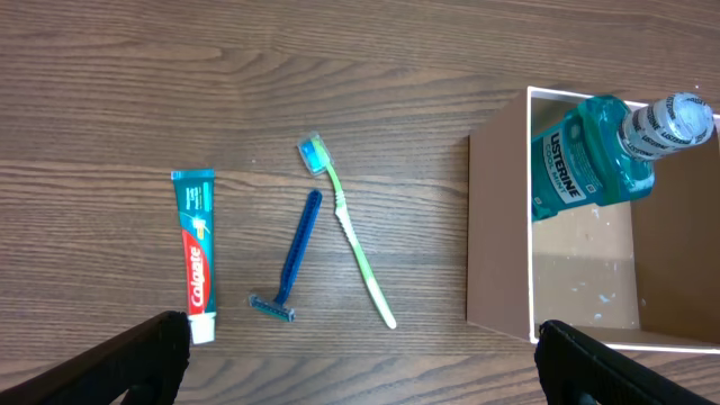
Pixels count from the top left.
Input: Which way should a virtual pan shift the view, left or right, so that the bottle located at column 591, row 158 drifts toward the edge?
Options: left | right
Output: left
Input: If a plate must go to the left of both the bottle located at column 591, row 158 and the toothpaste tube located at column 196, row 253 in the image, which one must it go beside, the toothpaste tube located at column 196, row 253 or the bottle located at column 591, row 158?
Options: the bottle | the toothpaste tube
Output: the toothpaste tube
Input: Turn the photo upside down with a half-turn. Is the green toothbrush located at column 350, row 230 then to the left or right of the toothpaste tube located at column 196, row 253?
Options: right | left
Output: left
